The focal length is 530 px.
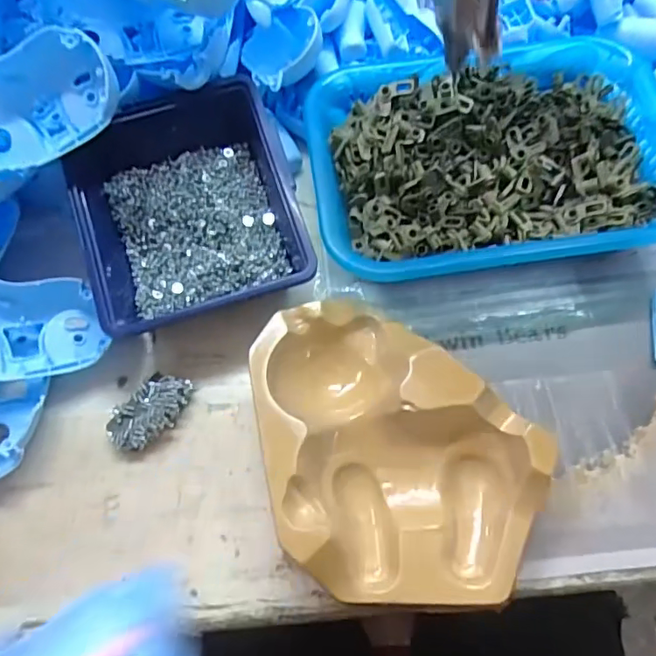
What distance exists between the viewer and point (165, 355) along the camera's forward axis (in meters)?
0.383

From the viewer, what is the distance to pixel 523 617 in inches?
15.95

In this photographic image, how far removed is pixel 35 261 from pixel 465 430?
34.3 cm

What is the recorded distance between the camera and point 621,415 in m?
0.350

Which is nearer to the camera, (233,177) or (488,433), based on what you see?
(488,433)

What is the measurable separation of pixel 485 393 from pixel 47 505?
0.288 m

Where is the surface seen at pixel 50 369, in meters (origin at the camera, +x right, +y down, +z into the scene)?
(-0.185, 0.028, 0.352)

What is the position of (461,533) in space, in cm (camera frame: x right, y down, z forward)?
(7.7, 11.9, 30.5)

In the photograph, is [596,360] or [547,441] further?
[596,360]

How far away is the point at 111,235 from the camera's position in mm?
385

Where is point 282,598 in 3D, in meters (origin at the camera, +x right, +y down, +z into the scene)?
(-0.027, 0.162, 0.315)

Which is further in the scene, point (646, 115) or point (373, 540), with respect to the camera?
point (646, 115)

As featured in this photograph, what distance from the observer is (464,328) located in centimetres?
38.1

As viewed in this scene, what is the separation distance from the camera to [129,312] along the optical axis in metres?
0.370

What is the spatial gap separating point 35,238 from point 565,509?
1.393 feet

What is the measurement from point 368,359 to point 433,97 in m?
0.197

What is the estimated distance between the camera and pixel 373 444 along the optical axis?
0.322 meters

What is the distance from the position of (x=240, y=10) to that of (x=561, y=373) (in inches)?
14.30

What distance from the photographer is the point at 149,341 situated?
0.384 metres

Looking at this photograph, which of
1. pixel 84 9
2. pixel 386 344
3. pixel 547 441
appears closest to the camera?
pixel 547 441

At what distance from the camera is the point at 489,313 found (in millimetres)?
386

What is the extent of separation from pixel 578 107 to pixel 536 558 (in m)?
0.310

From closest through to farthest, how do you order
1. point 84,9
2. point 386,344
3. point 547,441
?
1. point 547,441
2. point 386,344
3. point 84,9
